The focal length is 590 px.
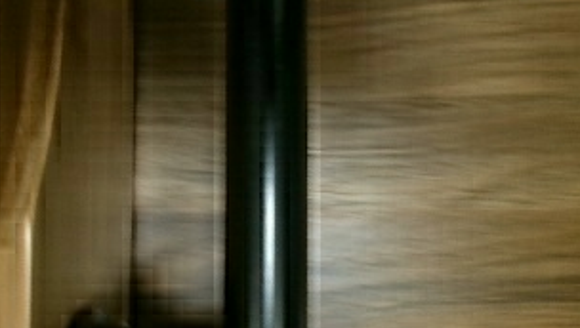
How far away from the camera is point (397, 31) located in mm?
219

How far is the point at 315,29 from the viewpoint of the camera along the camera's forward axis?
21.8 cm

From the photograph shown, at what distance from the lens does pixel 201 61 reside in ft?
0.713

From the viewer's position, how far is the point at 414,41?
0.719ft

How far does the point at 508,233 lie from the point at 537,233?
0.034 ft

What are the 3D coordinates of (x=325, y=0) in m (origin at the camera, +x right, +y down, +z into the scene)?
(0.013, -0.061, 0.218)

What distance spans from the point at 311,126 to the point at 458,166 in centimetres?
5.6

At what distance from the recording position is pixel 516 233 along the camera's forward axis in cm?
22.1

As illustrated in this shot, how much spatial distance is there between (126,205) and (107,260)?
25 millimetres

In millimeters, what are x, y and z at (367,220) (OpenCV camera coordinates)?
(28, 21, 218)

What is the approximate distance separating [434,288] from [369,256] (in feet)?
0.086

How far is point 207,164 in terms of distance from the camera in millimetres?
217

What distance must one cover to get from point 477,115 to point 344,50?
5.5 centimetres

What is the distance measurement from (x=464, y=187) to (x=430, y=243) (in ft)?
0.078

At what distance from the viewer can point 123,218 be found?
0.664 ft

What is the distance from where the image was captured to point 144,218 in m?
0.216

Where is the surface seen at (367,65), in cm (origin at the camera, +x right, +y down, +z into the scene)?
(2.9, -3.6, 21.8)

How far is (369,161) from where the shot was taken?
0.218 m
